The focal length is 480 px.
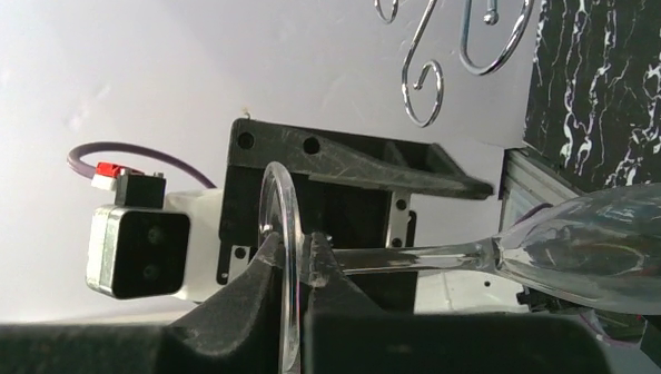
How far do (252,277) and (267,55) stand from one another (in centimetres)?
66.6

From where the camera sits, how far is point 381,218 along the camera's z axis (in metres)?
0.255

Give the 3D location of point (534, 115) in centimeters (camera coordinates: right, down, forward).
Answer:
(32.2, -11.4, 76.6)

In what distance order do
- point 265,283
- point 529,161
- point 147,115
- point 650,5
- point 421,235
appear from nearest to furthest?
point 265,283 < point 650,5 < point 147,115 < point 529,161 < point 421,235

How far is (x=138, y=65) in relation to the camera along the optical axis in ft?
2.326

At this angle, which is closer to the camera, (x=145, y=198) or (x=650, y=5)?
(x=145, y=198)

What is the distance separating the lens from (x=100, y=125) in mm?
736

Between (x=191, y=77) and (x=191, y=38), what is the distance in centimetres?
5.7

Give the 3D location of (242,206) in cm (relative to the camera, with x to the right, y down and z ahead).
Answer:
(-4.2, 0.9, 22.9)

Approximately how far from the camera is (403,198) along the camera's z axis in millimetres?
250

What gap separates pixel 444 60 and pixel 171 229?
62.6 cm

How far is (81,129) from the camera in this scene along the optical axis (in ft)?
2.412

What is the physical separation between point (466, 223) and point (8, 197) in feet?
2.556

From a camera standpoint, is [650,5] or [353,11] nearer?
[650,5]

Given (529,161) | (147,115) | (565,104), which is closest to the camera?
(565,104)

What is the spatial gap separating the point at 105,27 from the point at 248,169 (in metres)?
0.581

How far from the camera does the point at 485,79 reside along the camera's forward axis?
78.4cm

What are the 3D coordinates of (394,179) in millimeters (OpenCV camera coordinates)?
(25, -3, 187)

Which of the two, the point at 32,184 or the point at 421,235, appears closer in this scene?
the point at 32,184

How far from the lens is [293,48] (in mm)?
727

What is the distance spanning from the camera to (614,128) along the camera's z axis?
0.592 meters

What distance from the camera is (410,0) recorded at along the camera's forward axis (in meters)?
0.721

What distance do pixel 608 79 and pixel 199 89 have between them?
56.1 cm
